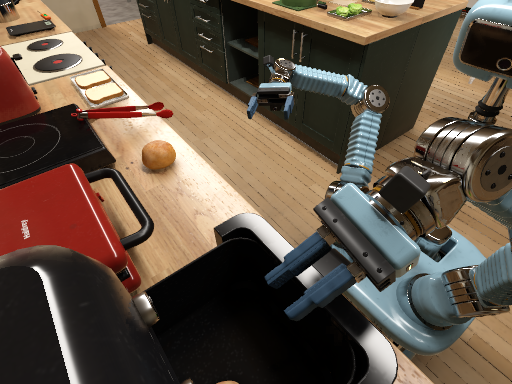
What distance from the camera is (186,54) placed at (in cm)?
318.4

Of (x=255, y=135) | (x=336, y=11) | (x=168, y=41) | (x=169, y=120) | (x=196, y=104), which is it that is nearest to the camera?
(x=336, y=11)

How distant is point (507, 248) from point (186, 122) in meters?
2.44

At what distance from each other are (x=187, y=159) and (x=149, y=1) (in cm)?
342.1

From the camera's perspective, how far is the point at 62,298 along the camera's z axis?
0.21m

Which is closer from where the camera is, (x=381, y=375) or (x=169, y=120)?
(x=381, y=375)

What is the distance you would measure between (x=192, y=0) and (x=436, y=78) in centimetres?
254.4

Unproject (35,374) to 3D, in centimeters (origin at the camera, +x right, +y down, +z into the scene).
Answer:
(-12.6, 10.5, 17.0)

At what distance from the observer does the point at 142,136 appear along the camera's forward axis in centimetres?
87.8

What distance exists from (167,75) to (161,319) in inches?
131.13

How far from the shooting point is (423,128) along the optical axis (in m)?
2.46

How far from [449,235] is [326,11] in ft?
4.71

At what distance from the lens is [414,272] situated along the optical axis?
0.97 meters

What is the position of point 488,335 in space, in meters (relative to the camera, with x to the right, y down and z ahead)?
(1.037, 0.640, 1.322)

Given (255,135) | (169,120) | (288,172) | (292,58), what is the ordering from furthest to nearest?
(169,120) > (255,135) > (288,172) > (292,58)

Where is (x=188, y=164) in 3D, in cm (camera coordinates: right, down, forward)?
(-17.8, -7.3, 78.3)

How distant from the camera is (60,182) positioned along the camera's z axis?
22.29 inches

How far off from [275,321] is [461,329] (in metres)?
0.71

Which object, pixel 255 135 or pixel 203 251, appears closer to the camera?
pixel 203 251

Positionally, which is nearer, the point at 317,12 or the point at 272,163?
the point at 317,12

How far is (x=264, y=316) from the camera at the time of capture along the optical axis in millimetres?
467

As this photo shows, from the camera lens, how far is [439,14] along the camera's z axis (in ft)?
5.65

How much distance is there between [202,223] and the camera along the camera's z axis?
642mm
